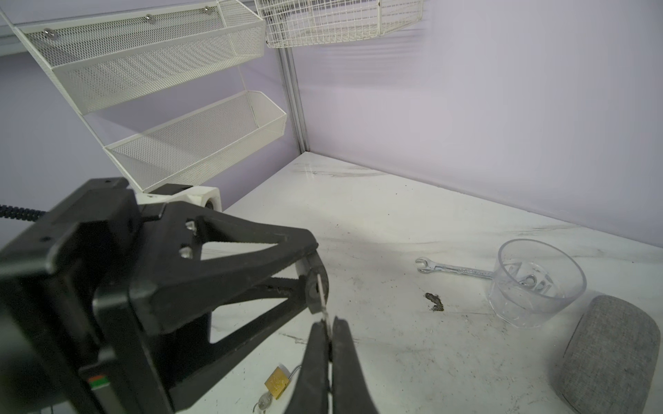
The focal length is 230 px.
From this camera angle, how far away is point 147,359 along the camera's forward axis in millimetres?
83

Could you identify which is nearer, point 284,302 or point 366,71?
point 284,302

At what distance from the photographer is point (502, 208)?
47.7cm

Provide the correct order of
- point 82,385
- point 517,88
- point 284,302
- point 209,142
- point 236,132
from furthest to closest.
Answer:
point 236,132 > point 209,142 > point 517,88 > point 284,302 > point 82,385

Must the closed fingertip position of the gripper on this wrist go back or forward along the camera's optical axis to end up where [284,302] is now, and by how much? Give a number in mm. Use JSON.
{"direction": "forward", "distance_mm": 41}

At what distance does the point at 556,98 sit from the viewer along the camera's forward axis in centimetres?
37.3

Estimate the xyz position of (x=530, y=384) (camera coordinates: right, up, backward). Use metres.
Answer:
(0.238, -0.202, -0.273)

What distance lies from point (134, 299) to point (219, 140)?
0.560m

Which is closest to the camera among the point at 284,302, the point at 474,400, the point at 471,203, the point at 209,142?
the point at 284,302

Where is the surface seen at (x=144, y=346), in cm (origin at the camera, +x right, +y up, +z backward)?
(-6.4, -4.8, -8.1)

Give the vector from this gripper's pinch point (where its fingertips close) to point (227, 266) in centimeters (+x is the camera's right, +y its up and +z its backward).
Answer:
(-4.1, 2.5, -0.3)

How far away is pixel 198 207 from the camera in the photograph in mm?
127

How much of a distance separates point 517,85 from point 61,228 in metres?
0.553

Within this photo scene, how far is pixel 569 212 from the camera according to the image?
43.8cm

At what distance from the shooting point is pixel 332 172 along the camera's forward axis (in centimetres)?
67.9

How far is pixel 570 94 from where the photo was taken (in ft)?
1.185

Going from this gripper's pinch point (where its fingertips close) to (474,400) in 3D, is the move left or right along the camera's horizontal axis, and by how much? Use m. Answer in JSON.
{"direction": "right", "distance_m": 0.172}

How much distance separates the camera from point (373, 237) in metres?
0.473

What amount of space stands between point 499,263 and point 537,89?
290 mm

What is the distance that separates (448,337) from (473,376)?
45 mm

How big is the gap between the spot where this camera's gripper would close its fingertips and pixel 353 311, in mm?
300

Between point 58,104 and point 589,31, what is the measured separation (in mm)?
802

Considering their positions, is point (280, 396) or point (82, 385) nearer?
point (82, 385)

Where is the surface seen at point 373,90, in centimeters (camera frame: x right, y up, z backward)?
(11.4, 25.2, -57.3)

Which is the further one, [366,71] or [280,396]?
[366,71]

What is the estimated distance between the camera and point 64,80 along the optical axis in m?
0.280

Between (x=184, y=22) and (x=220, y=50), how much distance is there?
11.5cm
